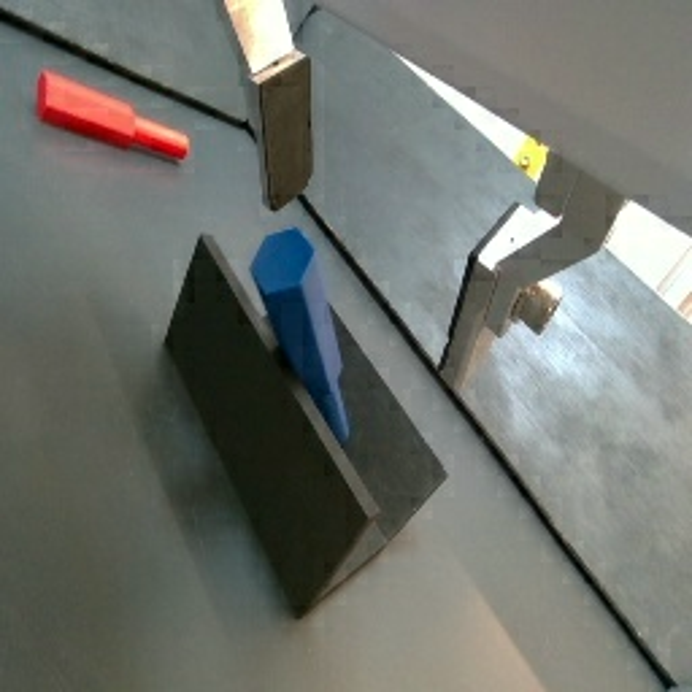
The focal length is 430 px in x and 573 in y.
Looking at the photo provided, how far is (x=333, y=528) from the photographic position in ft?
0.486

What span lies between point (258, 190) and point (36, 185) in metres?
0.210

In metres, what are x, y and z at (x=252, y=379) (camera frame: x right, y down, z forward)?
(-0.034, 0.009, 0.171)

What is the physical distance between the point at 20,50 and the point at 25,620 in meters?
0.332

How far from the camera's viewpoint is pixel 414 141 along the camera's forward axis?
47.5 centimetres

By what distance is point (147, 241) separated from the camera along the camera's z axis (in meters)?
0.254

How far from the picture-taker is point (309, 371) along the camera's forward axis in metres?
0.166

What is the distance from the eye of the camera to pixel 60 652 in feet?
0.374

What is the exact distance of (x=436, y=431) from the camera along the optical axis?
0.318m

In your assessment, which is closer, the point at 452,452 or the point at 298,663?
the point at 298,663

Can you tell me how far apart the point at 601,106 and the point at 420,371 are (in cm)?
31.1

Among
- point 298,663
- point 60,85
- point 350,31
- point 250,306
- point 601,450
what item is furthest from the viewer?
point 350,31

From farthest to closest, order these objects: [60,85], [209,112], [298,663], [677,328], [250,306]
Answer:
1. [209,112]
2. [677,328]
3. [60,85]
4. [250,306]
5. [298,663]

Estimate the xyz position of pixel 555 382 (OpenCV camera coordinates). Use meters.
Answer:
(0.185, 0.022, 0.358)

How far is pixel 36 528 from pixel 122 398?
0.054m

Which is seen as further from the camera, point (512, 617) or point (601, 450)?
point (601, 450)

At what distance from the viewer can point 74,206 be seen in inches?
9.23

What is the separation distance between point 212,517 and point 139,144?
24.4 centimetres

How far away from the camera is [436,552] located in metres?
0.231

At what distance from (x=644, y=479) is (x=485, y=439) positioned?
12.0 centimetres

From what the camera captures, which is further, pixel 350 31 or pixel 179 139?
pixel 350 31

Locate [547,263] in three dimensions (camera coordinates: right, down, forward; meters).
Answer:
(0.047, -0.014, 0.093)

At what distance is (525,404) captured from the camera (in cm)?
35.4
